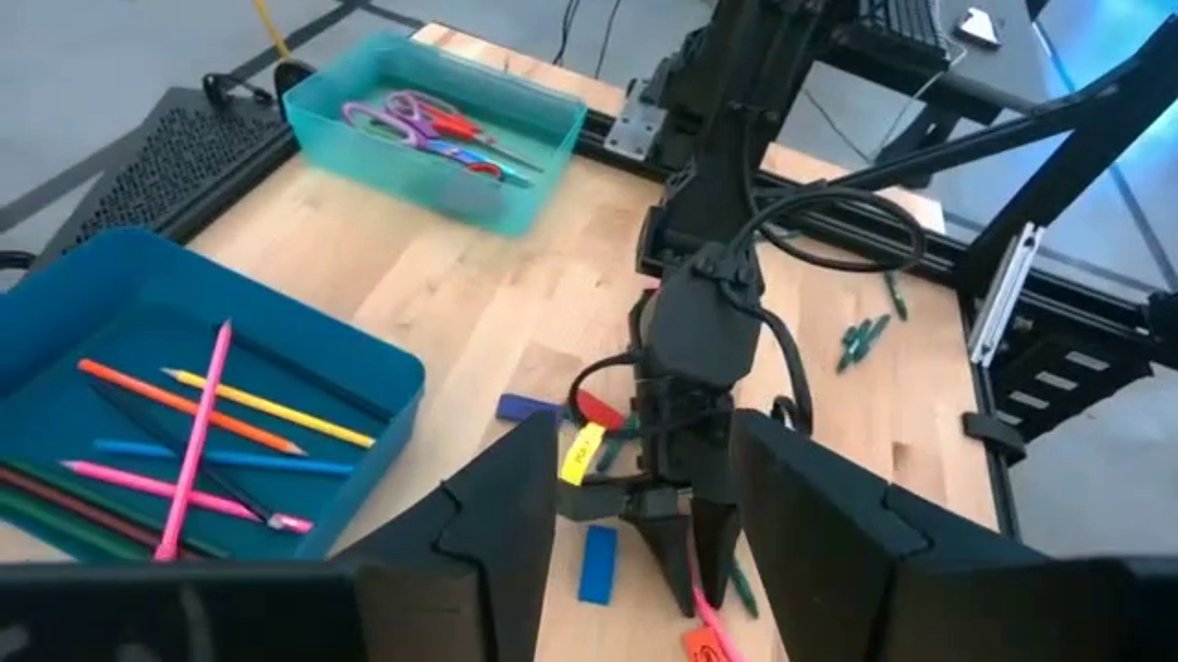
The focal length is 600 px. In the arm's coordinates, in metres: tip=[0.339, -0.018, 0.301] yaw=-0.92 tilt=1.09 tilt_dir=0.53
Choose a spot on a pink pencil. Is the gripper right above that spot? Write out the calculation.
Pink pencil: at (92, 469)
Spot straight below the gripper: below the image
Gap right in the image ≈ -0.258 m
Gap up in the image ≈ 0.122 m
Image right, in the arm's axes = (cos(yaw), sin(yaw)) = (cos(-0.92), sin(-0.92)) = (0.606, -0.796)
Image up, in the arm's axes = (-sin(yaw), cos(yaw)) = (0.796, 0.606)
Move = gap right × image right + gap up × image up = -0.258 × (0.606, -0.796) + 0.122 × (0.796, 0.606) = (-0.059, 0.279) m
Target = tip + move = (0.339, -0.018) + (-0.059, 0.279) = (0.280, 0.261) m
Distance to move = √((-0.059)² + 0.279²) = 0.285 m
Lined up (within 0.02 m)? 0.285 ≥ 0.02, so no
